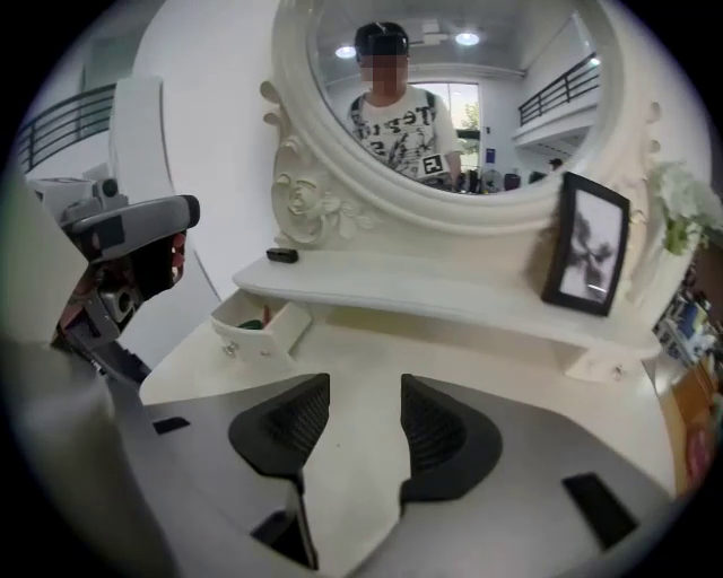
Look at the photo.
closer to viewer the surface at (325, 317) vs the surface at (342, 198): the surface at (342, 198)
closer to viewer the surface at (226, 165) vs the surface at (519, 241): the surface at (519, 241)
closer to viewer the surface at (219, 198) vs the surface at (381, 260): the surface at (381, 260)
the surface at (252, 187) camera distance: 13.9 inches
